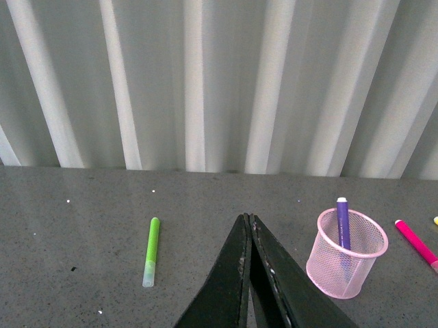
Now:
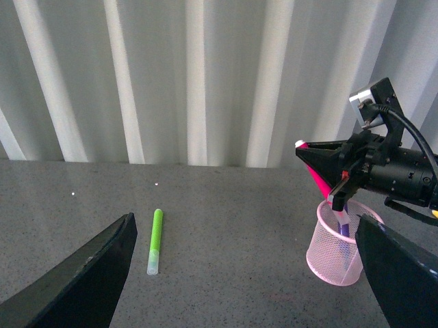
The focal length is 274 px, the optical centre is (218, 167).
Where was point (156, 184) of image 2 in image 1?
[153, 191]
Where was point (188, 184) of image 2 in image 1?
[186, 191]
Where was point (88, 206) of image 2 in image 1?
[83, 214]
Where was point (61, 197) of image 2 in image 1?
[56, 205]
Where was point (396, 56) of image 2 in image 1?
[397, 62]
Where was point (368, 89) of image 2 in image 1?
moved
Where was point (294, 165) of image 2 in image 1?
[294, 172]
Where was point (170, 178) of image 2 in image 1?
[167, 185]
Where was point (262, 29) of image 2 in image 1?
[261, 34]
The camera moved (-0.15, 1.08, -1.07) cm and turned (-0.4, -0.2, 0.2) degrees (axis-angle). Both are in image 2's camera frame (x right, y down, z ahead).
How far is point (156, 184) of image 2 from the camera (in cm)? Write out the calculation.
In image 1: (153, 191)
Lens distortion: small
With the camera's turn undone = (153, 191) rotated by (0.4, 0.2, -0.2) degrees = (154, 189)
Disparity in y = 189 - 184 = 5 px, too small to triangulate
Estimated depth ≈ 59.9 cm
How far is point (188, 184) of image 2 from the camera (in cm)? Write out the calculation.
In image 1: (186, 191)
Lens distortion: small
With the camera's turn undone = (186, 191) rotated by (0.4, 0.2, -0.2) degrees = (187, 189)
Disparity in y = 189 - 184 = 5 px, too small to triangulate
Estimated depth ≈ 60.2 cm
